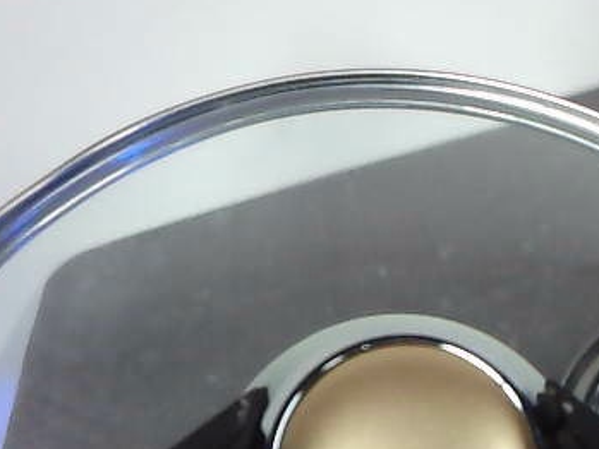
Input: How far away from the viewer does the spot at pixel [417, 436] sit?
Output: 10.3 centimeters
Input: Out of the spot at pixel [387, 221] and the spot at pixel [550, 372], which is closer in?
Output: The spot at pixel [550, 372]
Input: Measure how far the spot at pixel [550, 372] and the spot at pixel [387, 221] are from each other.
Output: 26.7 centimeters
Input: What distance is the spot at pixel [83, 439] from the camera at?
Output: 71.6 centimeters
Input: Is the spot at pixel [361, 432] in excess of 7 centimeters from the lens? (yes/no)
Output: Yes
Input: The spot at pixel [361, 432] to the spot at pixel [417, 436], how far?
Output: 0.8 centimeters
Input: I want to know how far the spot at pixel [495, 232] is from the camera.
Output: 75.3 centimeters
